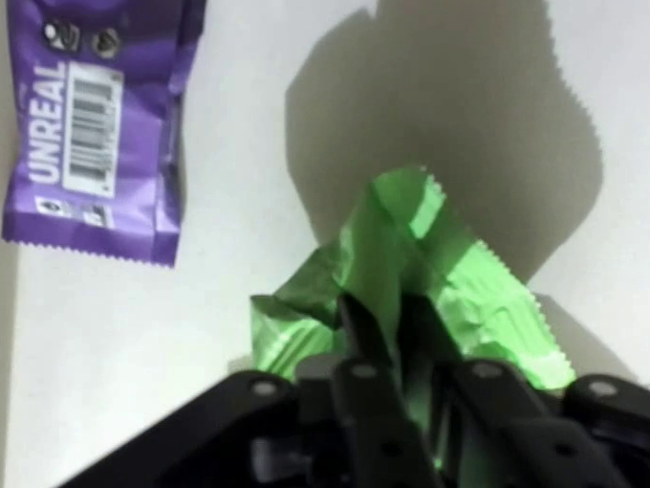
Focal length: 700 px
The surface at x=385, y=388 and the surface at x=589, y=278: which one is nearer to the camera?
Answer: surface at x=385, y=388
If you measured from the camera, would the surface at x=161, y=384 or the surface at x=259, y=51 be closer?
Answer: surface at x=259, y=51
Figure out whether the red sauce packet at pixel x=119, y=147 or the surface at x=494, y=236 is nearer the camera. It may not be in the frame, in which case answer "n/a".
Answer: n/a
